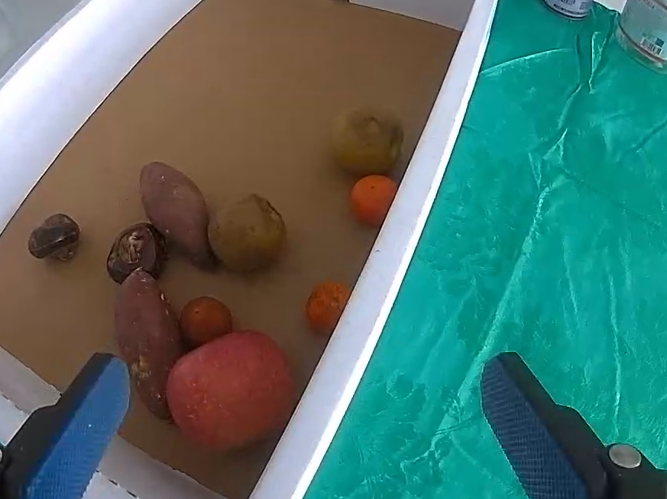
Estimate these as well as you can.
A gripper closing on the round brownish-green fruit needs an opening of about 5 centimeters.
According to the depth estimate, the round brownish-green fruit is 28 centimeters from the camera.
